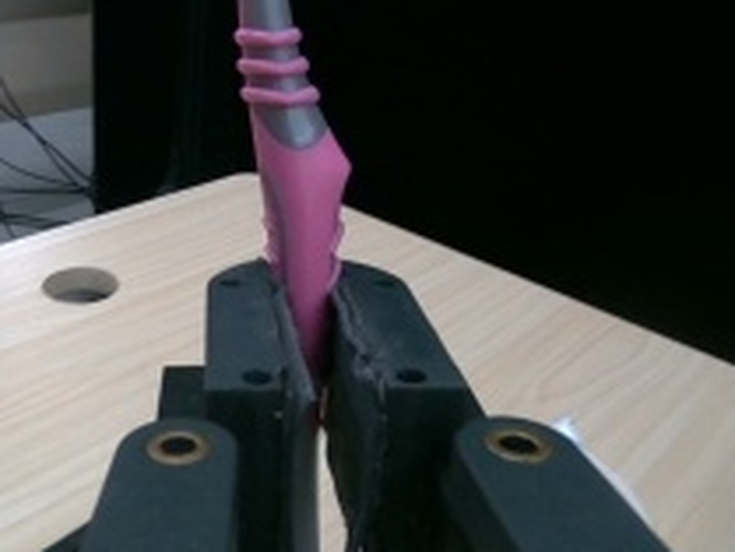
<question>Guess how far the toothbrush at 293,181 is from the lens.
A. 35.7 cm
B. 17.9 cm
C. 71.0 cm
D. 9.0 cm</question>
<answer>D</answer>
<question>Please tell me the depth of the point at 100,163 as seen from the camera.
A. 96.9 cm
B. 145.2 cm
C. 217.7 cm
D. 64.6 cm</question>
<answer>B</answer>
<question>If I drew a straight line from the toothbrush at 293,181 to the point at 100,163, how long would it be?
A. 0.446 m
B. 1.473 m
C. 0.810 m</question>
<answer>B</answer>
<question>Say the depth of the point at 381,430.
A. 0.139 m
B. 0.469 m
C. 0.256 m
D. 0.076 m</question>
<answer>D</answer>
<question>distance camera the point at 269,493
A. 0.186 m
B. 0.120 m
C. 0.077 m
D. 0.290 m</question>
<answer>C</answer>
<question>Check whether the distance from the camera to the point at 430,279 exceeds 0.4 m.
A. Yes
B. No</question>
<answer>A</answer>
